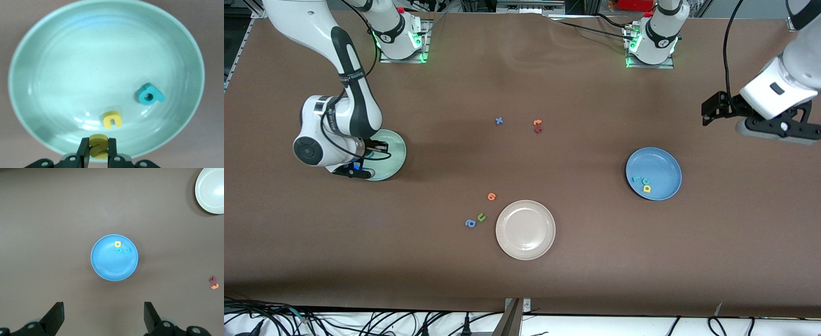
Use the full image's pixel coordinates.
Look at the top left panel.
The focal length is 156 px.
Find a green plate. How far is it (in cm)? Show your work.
Location: (41, 42)
Opposite edges: (9, 71), (203, 81)
Size in the image = √((203 - 9)² + (81 - 71)²) = 194 px
True size ≈ 18.6 cm
Distance = focal length × true size / size in the image = 156 × 18.6 / 194 = 15.0 cm
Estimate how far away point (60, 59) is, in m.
0.158
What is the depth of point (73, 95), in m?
0.183
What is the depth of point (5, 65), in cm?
16.1
